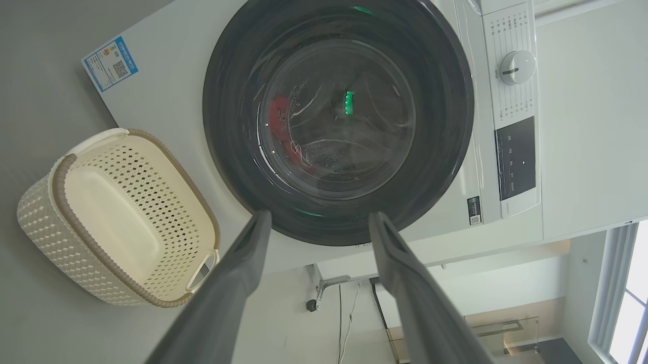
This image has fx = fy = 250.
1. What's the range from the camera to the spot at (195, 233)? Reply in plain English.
I'd estimate 21.0 in.
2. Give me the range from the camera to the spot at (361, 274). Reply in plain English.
The camera is 51.9 in from the spot at (361, 274).
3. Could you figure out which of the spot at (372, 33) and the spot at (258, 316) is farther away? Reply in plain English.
The farther one is the spot at (258, 316).
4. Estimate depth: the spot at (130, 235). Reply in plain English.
Looks like 20.1 in.
